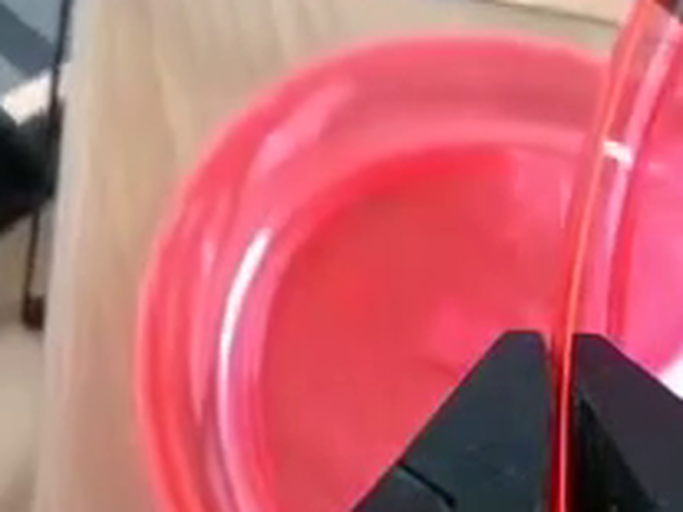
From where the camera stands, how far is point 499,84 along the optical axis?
0.198 meters

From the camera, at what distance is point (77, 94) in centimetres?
19.2

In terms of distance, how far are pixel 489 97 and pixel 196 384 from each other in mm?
78

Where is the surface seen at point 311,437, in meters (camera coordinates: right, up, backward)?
(-0.004, -0.026, -0.158)

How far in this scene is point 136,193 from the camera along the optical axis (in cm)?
18.0

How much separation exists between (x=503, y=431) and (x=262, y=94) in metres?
0.114

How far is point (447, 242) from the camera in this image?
0.179 m

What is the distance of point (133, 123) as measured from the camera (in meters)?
0.189

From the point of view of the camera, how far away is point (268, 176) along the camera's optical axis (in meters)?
0.176

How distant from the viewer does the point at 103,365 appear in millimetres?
161

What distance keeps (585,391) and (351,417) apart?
0.077 metres

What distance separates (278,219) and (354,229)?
1.3cm

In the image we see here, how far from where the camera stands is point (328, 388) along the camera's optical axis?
16.3cm

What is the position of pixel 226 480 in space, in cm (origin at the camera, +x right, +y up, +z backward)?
(-1.5, -3.0, -15.0)

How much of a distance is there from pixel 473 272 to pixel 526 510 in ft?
0.362

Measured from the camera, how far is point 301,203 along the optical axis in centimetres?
17.5

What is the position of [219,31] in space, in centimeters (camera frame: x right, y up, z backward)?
(-2.3, 4.3, -20.6)
